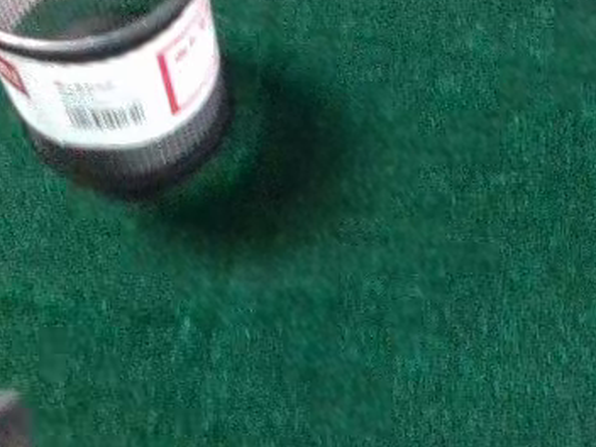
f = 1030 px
Has the surface at (539,305) got more than 900 mm of space between it and the camera? Return a boolean. -> false
Estimate how far from the lens the surface at (85,229) is. -> Approximately 403 mm.
How far off is the surface at (420,232) from whoever took this picture? -> Roughly 398 mm from the viewpoint.
Could you estimate how far the surface at (444,43) is from the camera? -> About 436 mm.
What depth does the camera see the surface at (178,295) at? -> 390 mm or so.
What's the z-distance of the surface at (446,165) from the camera? -> About 411 mm.
What's the depth of the surface at (202,441) in this frame? -> It's roughly 367 mm from the lens.
